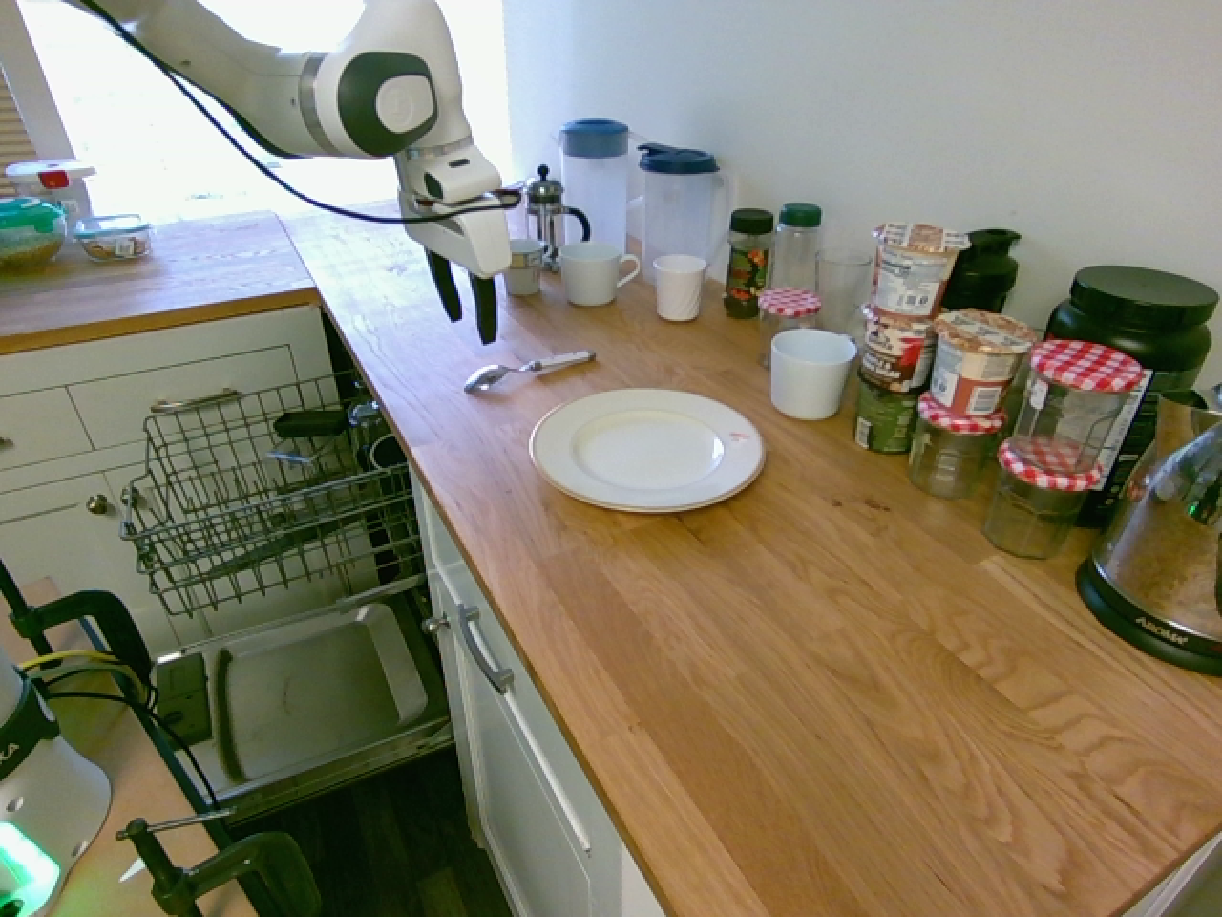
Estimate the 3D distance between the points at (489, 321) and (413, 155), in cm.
19.1
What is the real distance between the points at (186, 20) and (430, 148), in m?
0.22
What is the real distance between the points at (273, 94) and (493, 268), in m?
0.24
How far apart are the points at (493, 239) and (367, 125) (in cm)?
15.9
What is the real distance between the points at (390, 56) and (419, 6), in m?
0.07
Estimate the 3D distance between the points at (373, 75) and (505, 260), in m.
0.21
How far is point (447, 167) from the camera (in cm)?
73.9
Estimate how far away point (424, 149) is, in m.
0.74
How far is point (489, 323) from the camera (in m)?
0.85
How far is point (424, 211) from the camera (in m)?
0.83
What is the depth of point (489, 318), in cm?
84.4
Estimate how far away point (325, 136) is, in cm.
66.0
